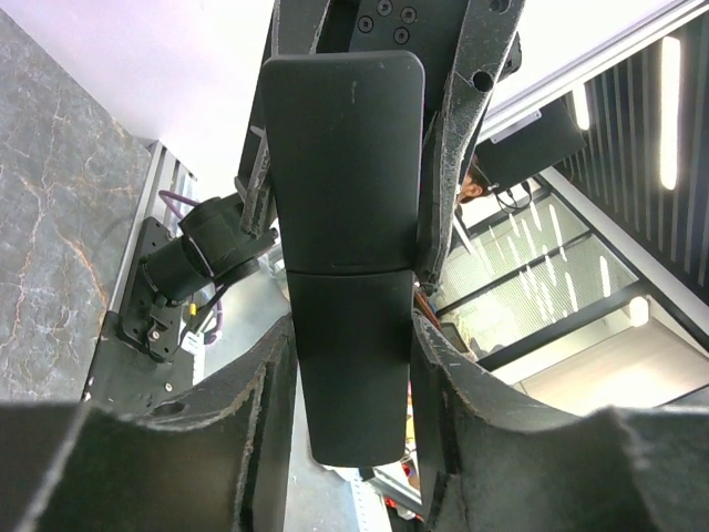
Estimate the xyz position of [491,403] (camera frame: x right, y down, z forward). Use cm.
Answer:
(2.2, 2.4, 7.4)

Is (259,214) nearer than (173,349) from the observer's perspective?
Yes

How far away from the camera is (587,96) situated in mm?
3363

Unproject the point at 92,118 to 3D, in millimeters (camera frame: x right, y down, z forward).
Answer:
(-351, -194, 561)

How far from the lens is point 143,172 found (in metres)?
0.608

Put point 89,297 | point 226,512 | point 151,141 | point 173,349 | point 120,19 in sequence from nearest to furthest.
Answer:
point 226,512
point 89,297
point 173,349
point 120,19
point 151,141

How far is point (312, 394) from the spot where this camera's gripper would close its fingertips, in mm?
30

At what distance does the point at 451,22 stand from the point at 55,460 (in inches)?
7.28

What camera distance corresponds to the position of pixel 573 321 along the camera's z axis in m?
3.969

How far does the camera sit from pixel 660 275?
3.590m

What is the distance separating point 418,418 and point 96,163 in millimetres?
549

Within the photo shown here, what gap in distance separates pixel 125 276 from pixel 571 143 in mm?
881

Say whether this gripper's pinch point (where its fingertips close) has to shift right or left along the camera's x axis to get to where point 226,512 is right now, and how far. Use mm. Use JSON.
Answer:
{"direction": "left", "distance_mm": 19}

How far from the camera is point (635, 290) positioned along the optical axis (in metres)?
3.854

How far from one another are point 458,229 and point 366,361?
92.8cm

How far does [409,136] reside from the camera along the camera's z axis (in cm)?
11.3

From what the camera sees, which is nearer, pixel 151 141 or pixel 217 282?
pixel 217 282

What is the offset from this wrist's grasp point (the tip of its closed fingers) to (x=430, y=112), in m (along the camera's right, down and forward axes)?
(0.028, -0.077, 0.013)

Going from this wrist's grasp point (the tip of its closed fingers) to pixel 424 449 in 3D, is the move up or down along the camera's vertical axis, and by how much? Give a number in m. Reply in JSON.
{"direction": "down", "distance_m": 0.025}

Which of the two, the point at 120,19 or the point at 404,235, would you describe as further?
the point at 120,19

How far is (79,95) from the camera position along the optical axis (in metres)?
0.557

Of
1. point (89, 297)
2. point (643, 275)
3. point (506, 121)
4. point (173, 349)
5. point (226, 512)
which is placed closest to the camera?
point (226, 512)

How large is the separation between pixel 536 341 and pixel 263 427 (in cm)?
431.2

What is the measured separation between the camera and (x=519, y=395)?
0.263ft

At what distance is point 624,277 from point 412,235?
4.527 m

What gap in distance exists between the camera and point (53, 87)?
0.520 m

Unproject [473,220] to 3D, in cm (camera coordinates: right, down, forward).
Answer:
(114.0, -47.8, 441.8)
